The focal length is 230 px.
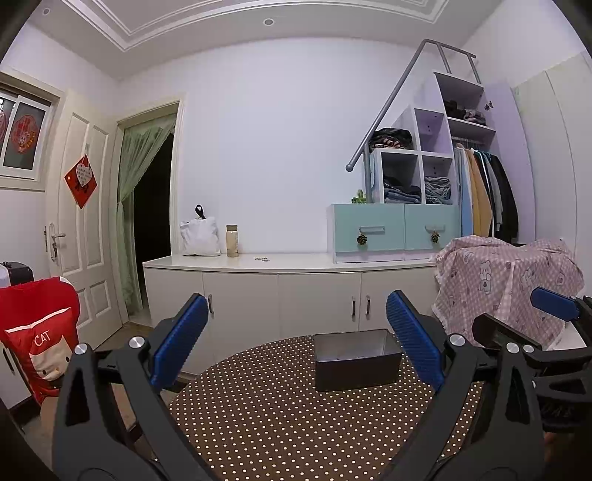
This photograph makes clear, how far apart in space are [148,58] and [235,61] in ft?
3.82

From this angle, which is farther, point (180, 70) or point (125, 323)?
point (125, 323)

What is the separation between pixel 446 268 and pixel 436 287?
0.11 metres

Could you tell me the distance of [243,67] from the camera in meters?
1.47

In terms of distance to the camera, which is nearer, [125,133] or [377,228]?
[377,228]

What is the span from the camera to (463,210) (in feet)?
3.31

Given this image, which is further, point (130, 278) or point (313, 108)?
point (130, 278)

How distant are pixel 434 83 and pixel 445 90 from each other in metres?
0.19

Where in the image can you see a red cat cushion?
(41, 340)

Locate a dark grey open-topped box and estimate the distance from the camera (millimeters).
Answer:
(356,361), 298 millimeters

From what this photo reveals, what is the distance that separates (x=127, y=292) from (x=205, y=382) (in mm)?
2131

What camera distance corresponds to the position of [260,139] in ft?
4.81

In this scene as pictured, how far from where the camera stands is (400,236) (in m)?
1.07

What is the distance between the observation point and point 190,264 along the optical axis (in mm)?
1120

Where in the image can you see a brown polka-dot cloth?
[266,418]

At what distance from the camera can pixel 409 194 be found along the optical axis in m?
1.08

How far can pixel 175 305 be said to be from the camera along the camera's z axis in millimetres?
1043

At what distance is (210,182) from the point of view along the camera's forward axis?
149.0 centimetres

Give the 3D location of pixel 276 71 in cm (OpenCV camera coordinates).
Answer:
(-15.8, -120.0, 145.7)

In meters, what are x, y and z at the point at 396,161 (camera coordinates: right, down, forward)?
(0.587, -0.395, 1.230)
